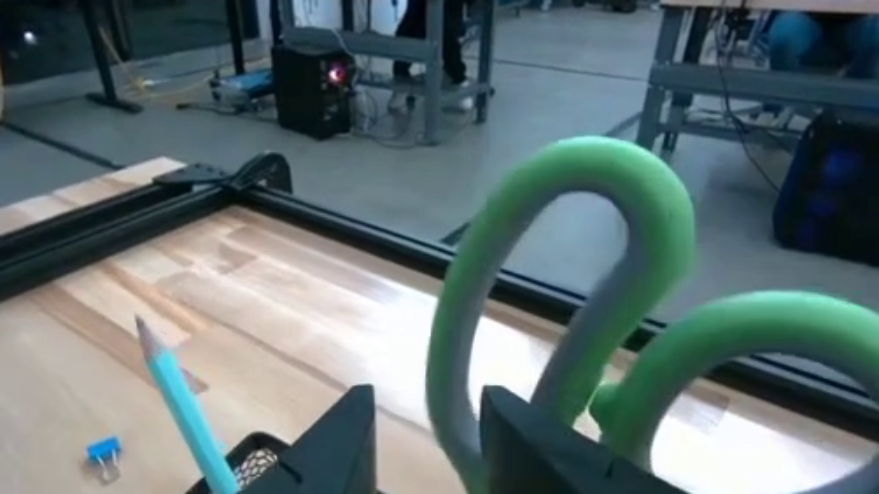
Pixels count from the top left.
Cropping away the half of the image with the blue eraser located at column 98, row 452, which half would be kept, left or right? Answer in JSON. Answer: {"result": "right"}
If you're looking at the blue eraser located at column 98, row 452 in the image and want to look at the scissors located at column 815, row 326 next, which way do you shift your gaze, right or left? Answer in JSON. Answer: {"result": "right"}
